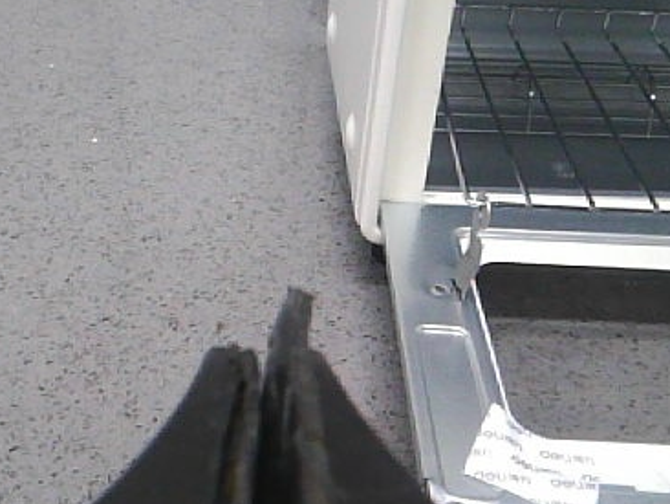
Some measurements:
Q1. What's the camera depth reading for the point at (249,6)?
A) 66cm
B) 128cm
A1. A

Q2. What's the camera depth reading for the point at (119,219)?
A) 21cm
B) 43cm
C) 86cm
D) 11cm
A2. B

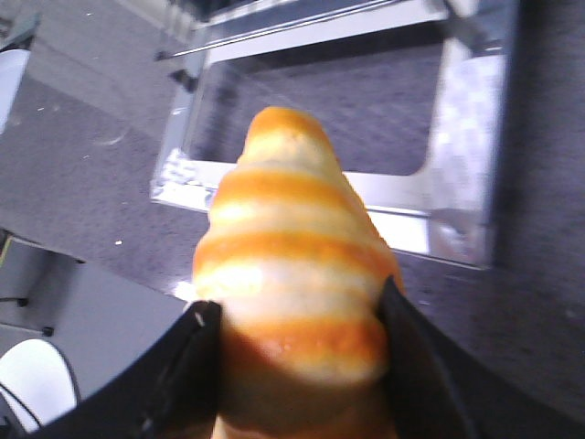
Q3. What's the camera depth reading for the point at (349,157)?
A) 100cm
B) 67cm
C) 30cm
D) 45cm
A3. C

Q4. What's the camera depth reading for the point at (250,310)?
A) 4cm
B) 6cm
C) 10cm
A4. C

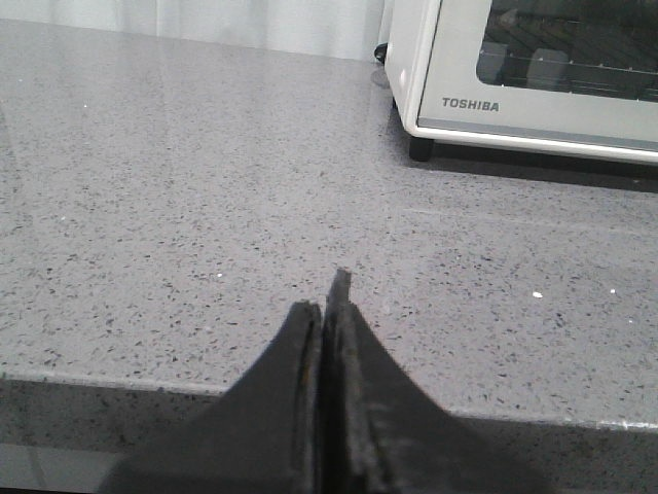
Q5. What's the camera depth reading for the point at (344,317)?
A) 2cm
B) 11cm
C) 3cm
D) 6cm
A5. B

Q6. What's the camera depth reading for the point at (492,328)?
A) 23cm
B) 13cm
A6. A

